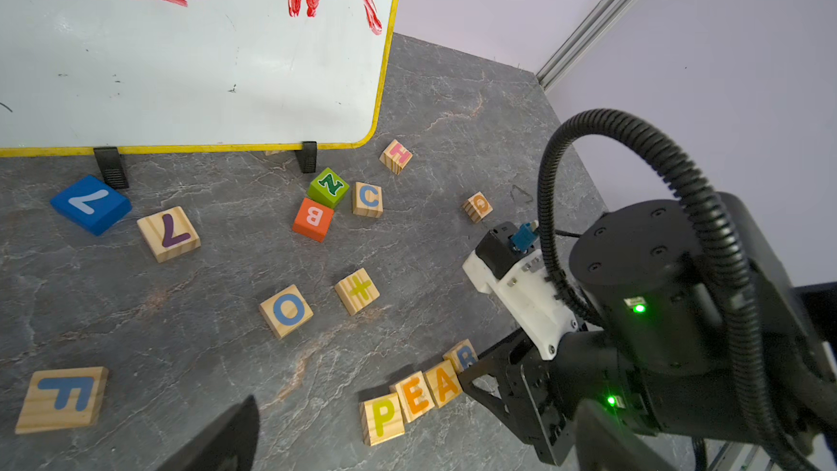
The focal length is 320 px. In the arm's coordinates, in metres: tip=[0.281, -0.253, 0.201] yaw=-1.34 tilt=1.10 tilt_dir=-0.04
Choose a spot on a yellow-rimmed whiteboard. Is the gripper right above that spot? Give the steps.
Yellow-rimmed whiteboard: pixel (141, 54)
Spot straight below the gripper: (286, 444)
Gap right in the image: about -0.155 m
Gap up in the image: about 0.215 m
Image right, in the arm's axes = (cos(yaw), sin(yaw)) = (cos(-1.34), sin(-1.34)) = (0.229, -0.973)
Image up, in the arm's axes = (-sin(yaw), cos(yaw)) = (0.973, 0.229)
Move = gap right * image right + gap up * image up = -0.155 * (0.229, -0.973) + 0.215 * (0.973, 0.229) = (0.174, 0.200) m
Target = tip + move = (0.281, -0.253) + (0.174, 0.200) = (0.455, -0.053) m
Length of the move = sqrt(0.174^2 + 0.200^2) = 0.265 m
Lined up (within 0.02 m)? 0.265 >= 0.02, so no
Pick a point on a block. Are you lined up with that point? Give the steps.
Block: pixel (62, 404)
Spot straight below the gripper: (286, 444)
Gap right in the image: about -0.131 m
Gap up in the image: about 0.017 m
Image right, in the arm's axes = (cos(yaw), sin(yaw)) = (cos(-1.34), sin(-1.34)) = (0.229, -0.973)
Image up, in the arm's axes = (-sin(yaw), cos(yaw)) = (0.973, 0.229)
Move = gap right * image right + gap up * image up = -0.131 * (0.229, -0.973) + 0.017 * (0.973, 0.229) = (-0.013, 0.131) m
Target = tip + move = (0.281, -0.253) + (-0.013, 0.131) = (0.268, -0.122) m
Length of the move = sqrt((-0.013)^2 + 0.131^2) = 0.132 m
Lined up (within 0.02 m)? 0.132 >= 0.02, so no
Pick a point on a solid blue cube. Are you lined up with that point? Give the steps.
Solid blue cube: pixel (90, 203)
Spot straight below the gripper: (286, 444)
Gap right in the image: about -0.164 m
Gap up in the image: about 0.136 m
Image right, in the arm's axes = (cos(yaw), sin(yaw)) = (cos(-1.34), sin(-1.34)) = (0.229, -0.973)
Image up, in the arm's axes = (-sin(yaw), cos(yaw)) = (0.973, 0.229)
Move = gap right * image right + gap up * image up = -0.164 * (0.229, -0.973) + 0.136 * (0.973, 0.229) = (0.095, 0.191) m
Target = tip + move = (0.281, -0.253) + (0.095, 0.191) = (0.376, -0.062) m
Length of the move = sqrt(0.095^2 + 0.191^2) = 0.213 m
Lined up (within 0.02 m)? 0.213 >= 0.02, so no
